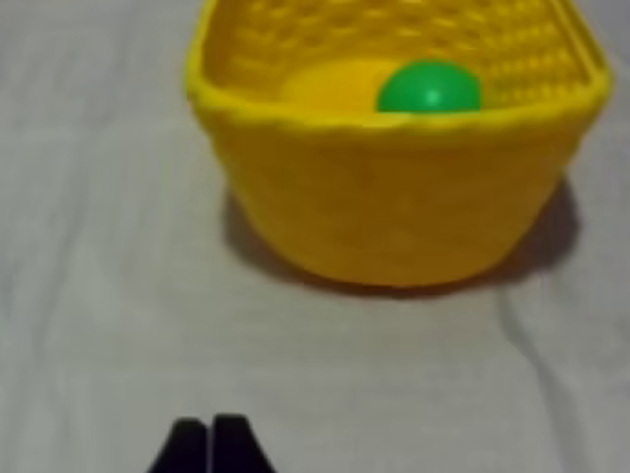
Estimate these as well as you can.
Q: Need depth of the yellow basket near (x=389, y=189) from the camera. Report lengths in cm. Spell it out.
A: Twenty-seven centimetres.
Q: i need the depth for the pear near (x=427, y=90)
Report lengths in cm. Spell it out.
A: Thirty-seven centimetres.
Q: Please report the distance between the lens and point (x=564, y=358). Report lengths in cm. Spell it out.
A: Thirty-one centimetres.
Q: Give me the depth of point (x=579, y=420). Report lengths in cm. Spell it out.
A: Twenty-eight centimetres.
Q: i need the depth for point (x=455, y=411)
Report lengths in cm. Spell it out.
A: Twenty-nine centimetres.
Q: Judging from the image, how far is the pear near (x=427, y=90) from the yellow basket near (x=389, y=189) (cm)? Spell it out.
A: Eleven centimetres.
Q: What's the distance from my viewpoint to point (x=105, y=373) (cm)? Spell it out.
A: Thirty-one centimetres.
Q: How far off is point (x=414, y=455) from whoever took this picture (cm)? Spell it out.
A: Twenty-eight centimetres.
